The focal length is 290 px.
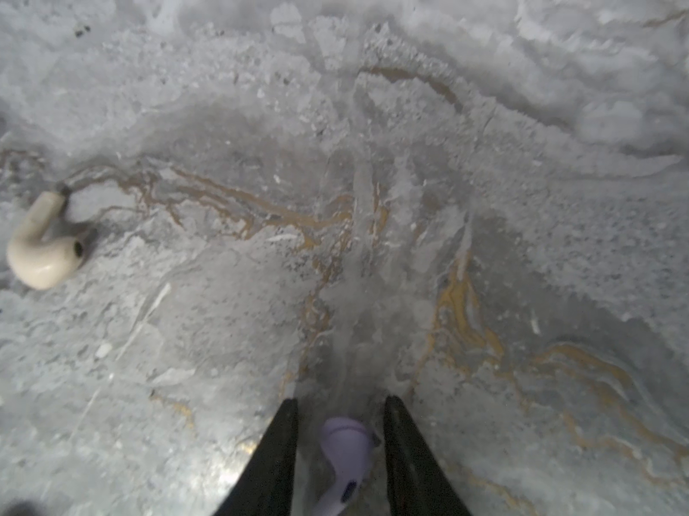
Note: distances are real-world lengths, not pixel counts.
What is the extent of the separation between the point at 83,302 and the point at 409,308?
4.54 inches

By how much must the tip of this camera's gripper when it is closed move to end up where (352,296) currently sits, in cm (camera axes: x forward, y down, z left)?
(0.6, -3.6, -0.2)

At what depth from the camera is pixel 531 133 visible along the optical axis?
4.11 inches

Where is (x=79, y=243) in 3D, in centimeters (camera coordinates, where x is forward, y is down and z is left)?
(9.8, -0.5, 9.1)

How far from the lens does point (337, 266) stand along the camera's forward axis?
10.2cm

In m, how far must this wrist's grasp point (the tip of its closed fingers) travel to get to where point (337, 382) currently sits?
0.010

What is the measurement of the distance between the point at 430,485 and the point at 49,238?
0.139m

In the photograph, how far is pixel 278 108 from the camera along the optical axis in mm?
105

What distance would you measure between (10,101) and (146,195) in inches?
2.45

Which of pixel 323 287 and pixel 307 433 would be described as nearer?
pixel 307 433

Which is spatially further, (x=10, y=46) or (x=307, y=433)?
(x=10, y=46)

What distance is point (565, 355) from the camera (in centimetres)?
10.0

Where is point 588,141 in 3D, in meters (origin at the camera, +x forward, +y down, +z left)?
(0.104, -0.040, -0.089)

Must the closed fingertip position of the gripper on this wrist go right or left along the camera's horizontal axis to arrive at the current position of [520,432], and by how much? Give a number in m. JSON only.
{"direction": "right", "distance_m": 0.059}

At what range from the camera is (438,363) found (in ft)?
0.330

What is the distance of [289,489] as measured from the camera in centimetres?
6.2

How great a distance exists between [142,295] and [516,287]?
0.132 meters

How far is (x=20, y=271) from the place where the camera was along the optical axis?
0.298 ft

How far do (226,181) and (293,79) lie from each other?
4.3 cm

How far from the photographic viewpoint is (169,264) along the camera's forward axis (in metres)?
0.103

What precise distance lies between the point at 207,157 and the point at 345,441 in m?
0.103

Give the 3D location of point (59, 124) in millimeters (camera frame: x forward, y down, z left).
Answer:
(105, -46, 105)

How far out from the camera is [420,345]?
0.101 metres

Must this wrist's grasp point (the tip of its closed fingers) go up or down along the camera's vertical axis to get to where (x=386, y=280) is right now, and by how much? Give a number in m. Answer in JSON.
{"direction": "up", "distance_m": 0.042}

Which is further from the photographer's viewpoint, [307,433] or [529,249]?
[529,249]
